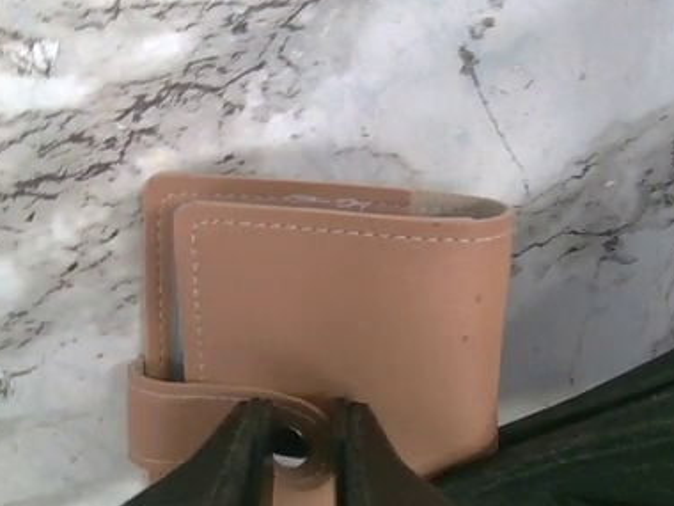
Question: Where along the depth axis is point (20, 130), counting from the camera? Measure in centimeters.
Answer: 14.1 cm

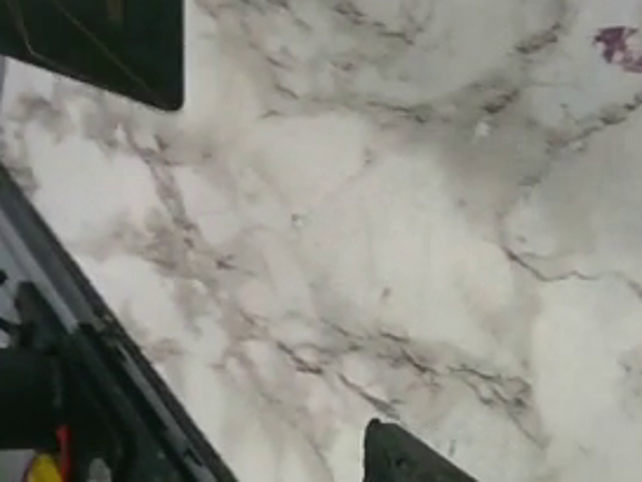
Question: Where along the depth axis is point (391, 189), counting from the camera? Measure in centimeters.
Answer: 31.6 cm

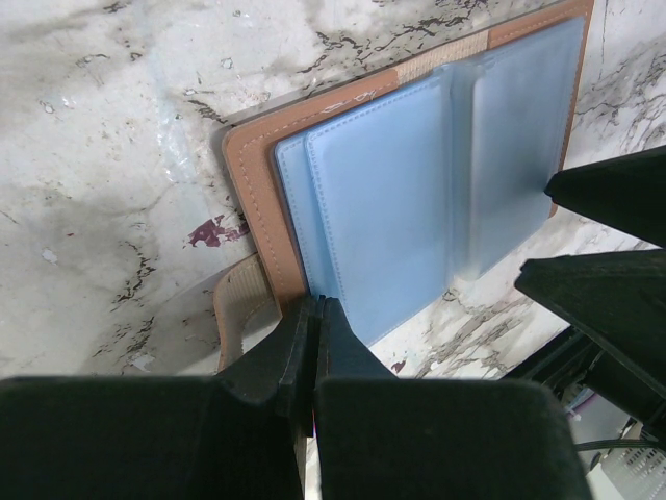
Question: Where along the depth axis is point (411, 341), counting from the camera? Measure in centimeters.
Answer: 21.2 cm

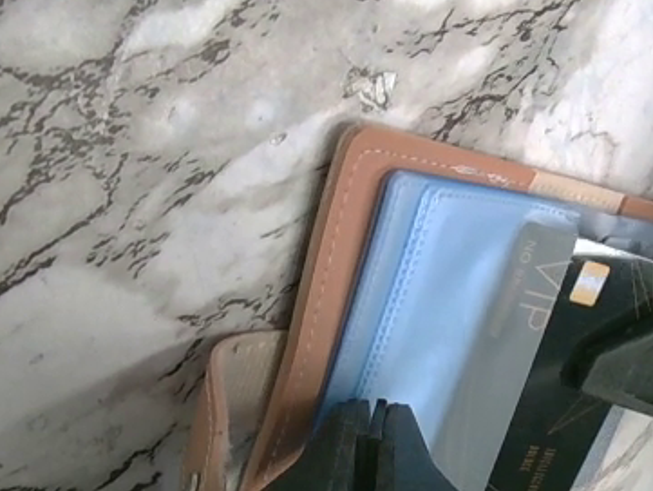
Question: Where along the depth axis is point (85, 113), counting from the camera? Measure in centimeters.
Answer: 10.4 cm

